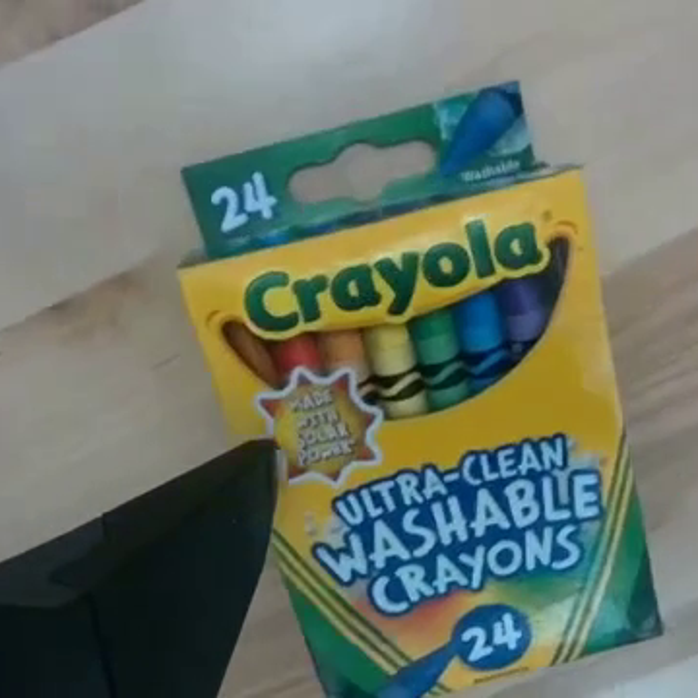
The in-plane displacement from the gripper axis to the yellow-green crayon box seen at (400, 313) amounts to 0.016 meters left and 0.025 meters up.
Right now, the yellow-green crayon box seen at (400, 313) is 0.031 meters from the gripper tips.
